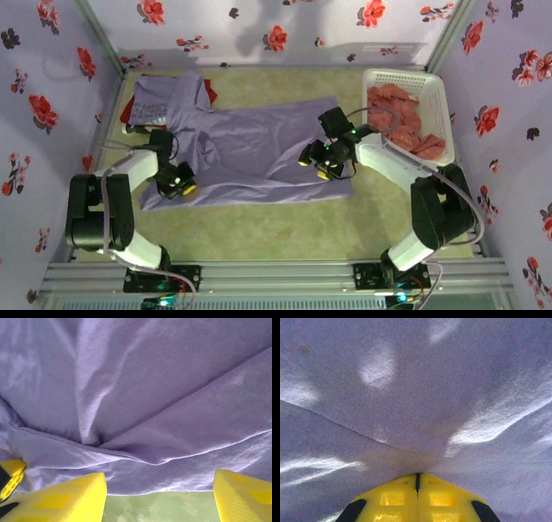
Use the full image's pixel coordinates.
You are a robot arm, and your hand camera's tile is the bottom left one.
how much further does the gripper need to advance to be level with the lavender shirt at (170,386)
3 inches
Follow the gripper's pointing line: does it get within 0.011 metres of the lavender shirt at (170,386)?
no
